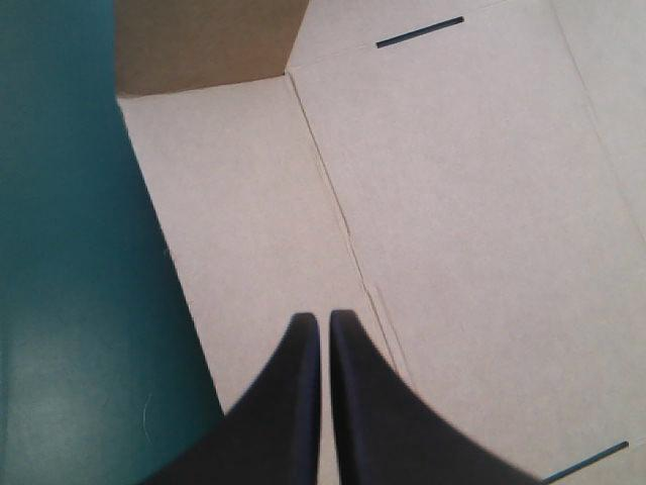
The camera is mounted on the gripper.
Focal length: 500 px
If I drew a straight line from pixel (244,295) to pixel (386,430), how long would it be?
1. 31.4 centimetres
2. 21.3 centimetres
2.

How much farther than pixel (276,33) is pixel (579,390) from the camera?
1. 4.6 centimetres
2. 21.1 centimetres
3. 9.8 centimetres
1.

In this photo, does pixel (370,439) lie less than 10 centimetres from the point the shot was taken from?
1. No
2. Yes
2.

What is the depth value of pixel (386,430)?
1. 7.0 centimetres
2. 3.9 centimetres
1.

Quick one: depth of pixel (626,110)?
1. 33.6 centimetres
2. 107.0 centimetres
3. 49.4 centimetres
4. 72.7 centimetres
1.

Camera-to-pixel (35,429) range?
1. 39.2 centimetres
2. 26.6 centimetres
2.

